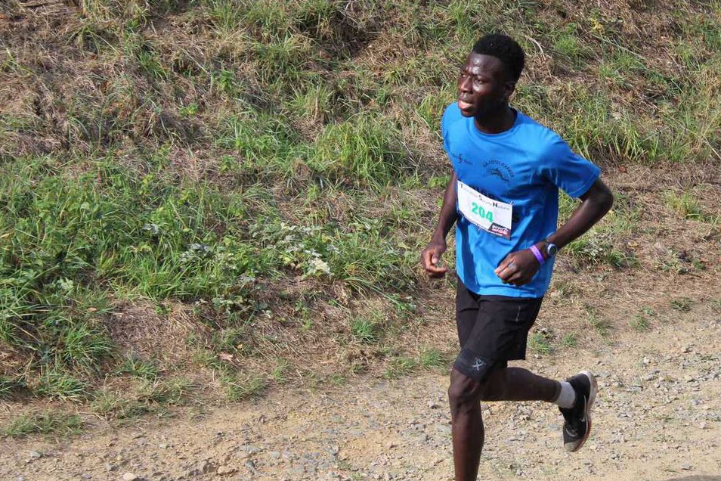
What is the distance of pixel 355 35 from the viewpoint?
51.6ft

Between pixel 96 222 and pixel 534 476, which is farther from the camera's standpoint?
pixel 96 222

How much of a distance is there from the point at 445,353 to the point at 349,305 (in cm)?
66

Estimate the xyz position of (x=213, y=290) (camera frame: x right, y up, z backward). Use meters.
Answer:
(-0.79, -0.27, -10.39)

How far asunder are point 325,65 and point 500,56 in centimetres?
840

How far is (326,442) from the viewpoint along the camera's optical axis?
8.81m

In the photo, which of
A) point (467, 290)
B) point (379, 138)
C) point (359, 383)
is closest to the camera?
point (467, 290)

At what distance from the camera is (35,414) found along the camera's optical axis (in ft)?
28.3

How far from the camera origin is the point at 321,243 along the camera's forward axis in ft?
38.0

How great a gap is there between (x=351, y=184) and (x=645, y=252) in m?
2.13

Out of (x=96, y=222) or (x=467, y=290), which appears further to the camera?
(x=96, y=222)

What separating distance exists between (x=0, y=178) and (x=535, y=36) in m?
7.18

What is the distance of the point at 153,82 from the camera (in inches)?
534

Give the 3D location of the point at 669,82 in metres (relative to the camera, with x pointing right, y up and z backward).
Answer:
(2.76, 1.41, -17.21)

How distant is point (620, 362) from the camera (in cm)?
1095

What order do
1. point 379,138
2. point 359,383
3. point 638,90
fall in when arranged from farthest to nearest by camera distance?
1. point 638,90
2. point 379,138
3. point 359,383

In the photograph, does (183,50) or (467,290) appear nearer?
(467,290)

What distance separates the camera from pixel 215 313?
405 inches

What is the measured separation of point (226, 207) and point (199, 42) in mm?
2962

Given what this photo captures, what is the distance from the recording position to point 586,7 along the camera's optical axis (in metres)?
18.1

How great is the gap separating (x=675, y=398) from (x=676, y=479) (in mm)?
1801

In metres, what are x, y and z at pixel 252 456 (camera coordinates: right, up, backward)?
(-0.47, -0.95, -8.46)

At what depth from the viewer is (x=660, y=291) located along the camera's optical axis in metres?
12.7
